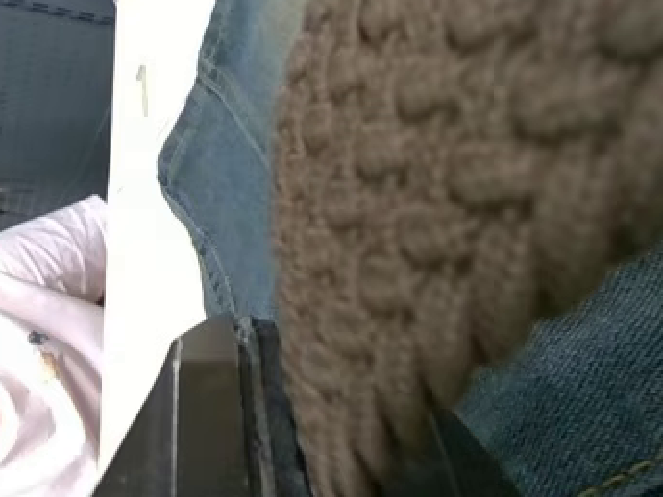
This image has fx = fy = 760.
Checking the point at (352, 83) against the point at (216, 240), the farther from the camera turns out to be the point at (216, 240).
Weighing the person at (0, 361) against the point at (364, 83) for camera distance, the nearer is the point at (364, 83).
The point at (4, 459) sits 0.827 meters from the camera.
The z-distance from the camera to the point at (335, 306) is 0.066 meters.
The distance from the camera to the point at (329, 451) comes out to 0.064 meters.
The camera sees the point at (185, 144) at a depth of 0.406 meters.
The segment joining the person at (0, 361) and the point at (185, 144) has a length of 0.567 meters.
